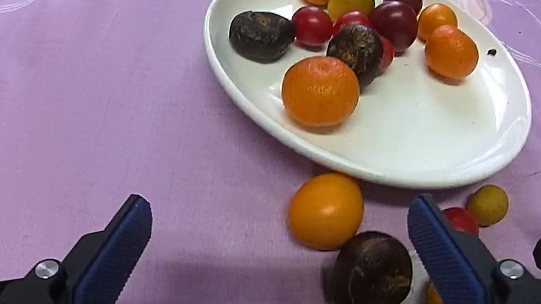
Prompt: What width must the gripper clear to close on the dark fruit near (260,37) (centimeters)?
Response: Around 4.6 cm across.

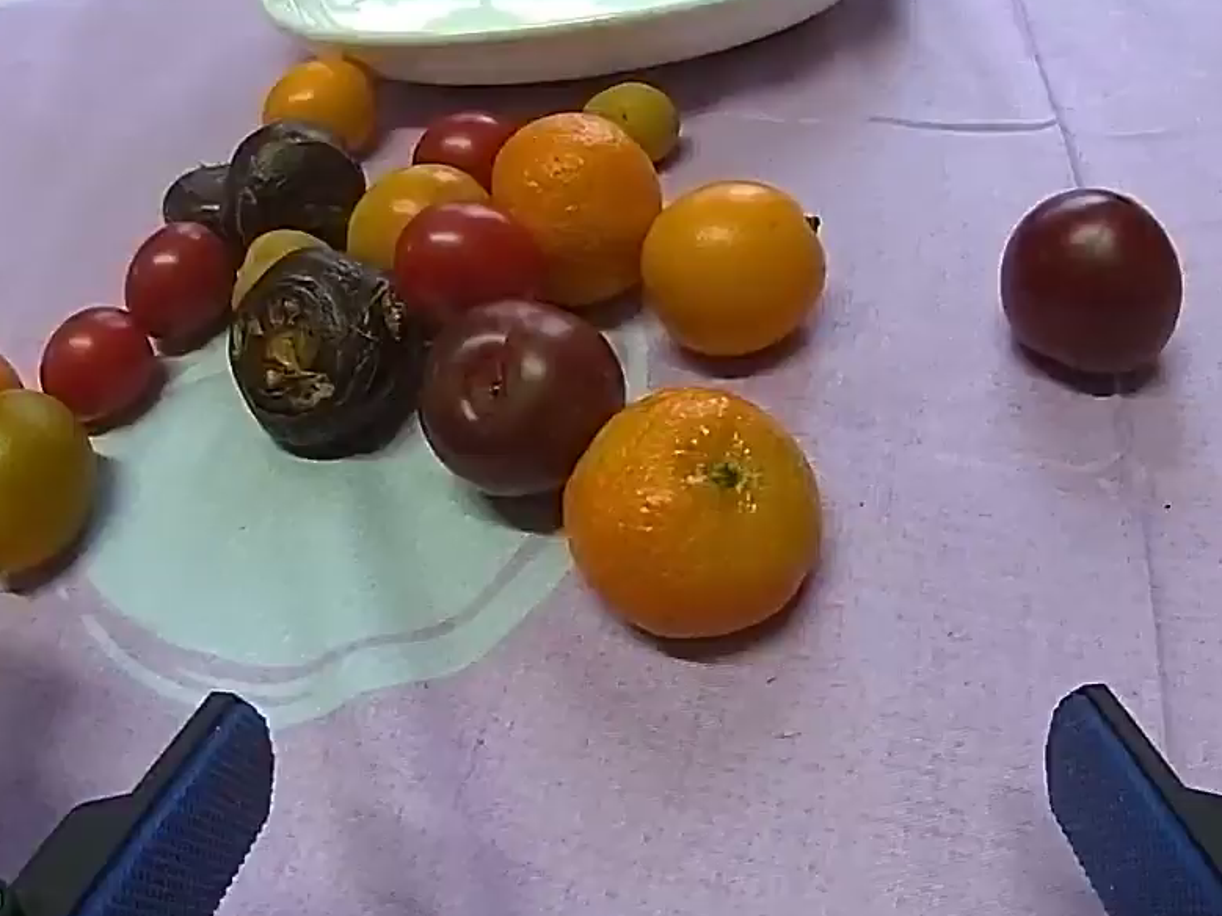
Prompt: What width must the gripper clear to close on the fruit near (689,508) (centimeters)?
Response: Around 4.3 cm across.

